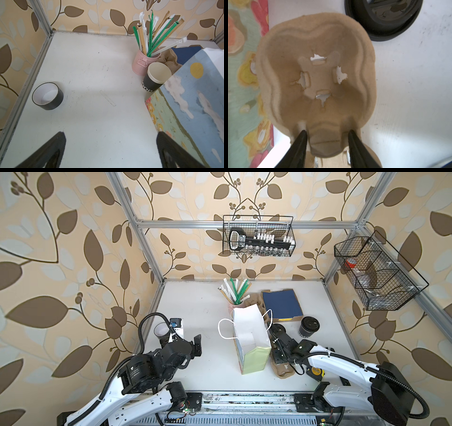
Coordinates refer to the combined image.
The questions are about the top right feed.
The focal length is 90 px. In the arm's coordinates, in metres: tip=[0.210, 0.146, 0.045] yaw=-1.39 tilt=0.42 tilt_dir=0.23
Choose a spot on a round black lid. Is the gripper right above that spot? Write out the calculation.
Round black lid: at (383, 19)
Where the gripper would land: (326, 135)
Gap right in the image ≈ 0.062 m
Gap up in the image ≈ 0.114 m
Image right, in the arm's axes = (cos(yaw), sin(yaw)) = (cos(-1.39), sin(-1.39)) = (0.180, -0.984)
Image up, in the arm's axes = (-sin(yaw), cos(yaw)) = (0.984, 0.180)
Move = gap right × image right + gap up × image up = 0.062 × (0.180, -0.984) + 0.114 × (0.984, 0.180) = (0.123, -0.040) m
Target = tip + move = (0.210, 0.146) + (0.123, -0.040) = (0.333, 0.106) m
Length of the move = √(0.123² + (-0.040)²) = 0.129 m
Lined up (within 0.02 m)? 0.129 ≥ 0.02, so no
